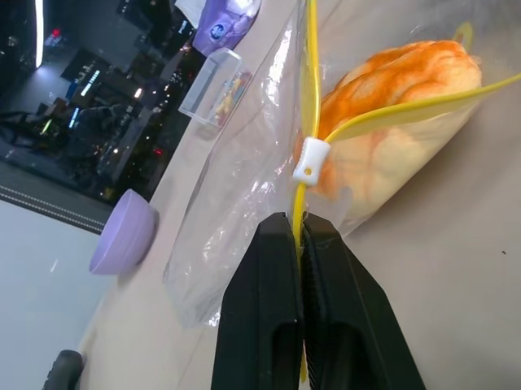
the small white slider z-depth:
0.08 m
